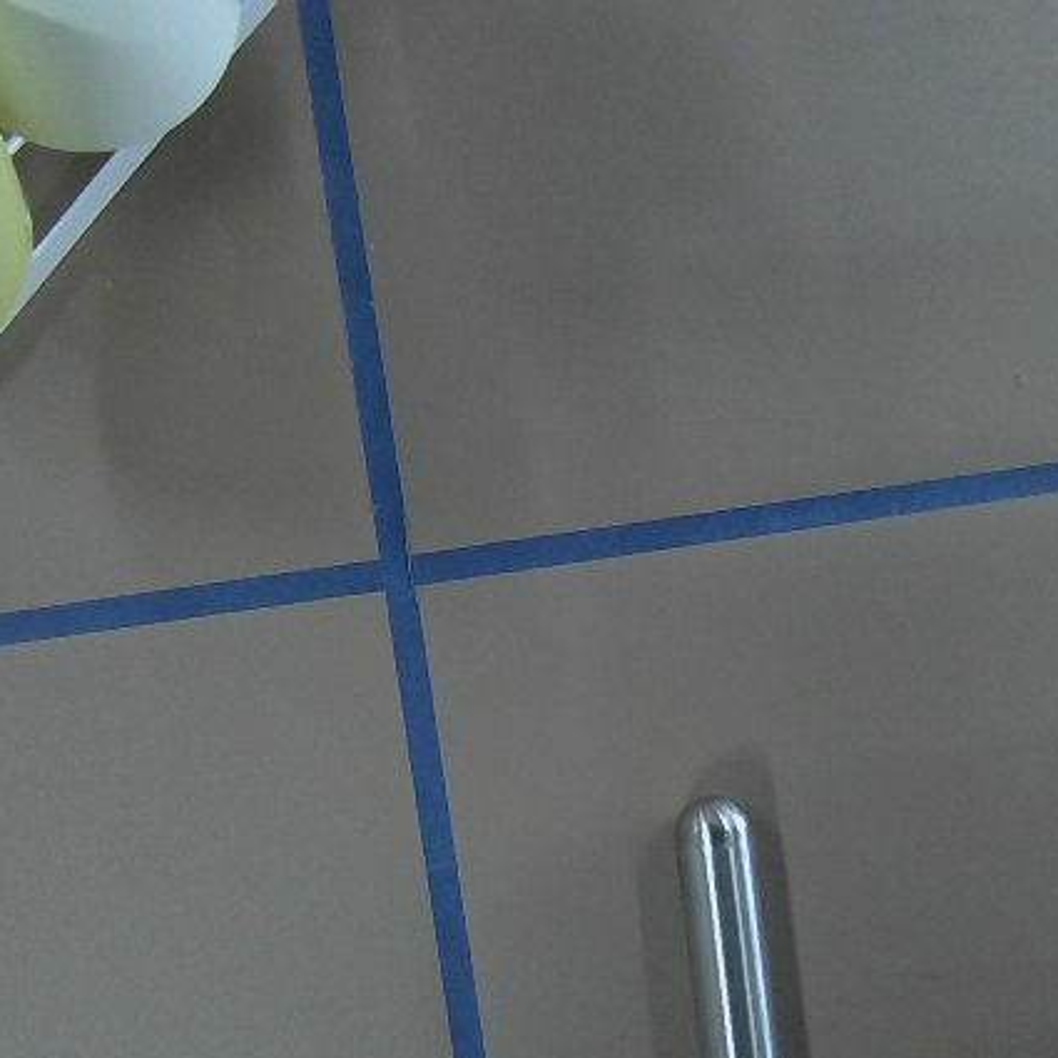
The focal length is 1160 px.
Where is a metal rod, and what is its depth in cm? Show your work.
Pixel: (715, 827)
Edges: (698, 1002), (770, 994)
Span in the image = √((770 - 698)² + (1002 - 994)²) = 72 px
Actual span ≈ 2.2 cm
Distance = focal length · actual span / span in the image = 1160 · 2.2 / 72 = 35.4 cm
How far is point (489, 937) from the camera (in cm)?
36.4
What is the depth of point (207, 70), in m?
0.27
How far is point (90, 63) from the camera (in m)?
0.25
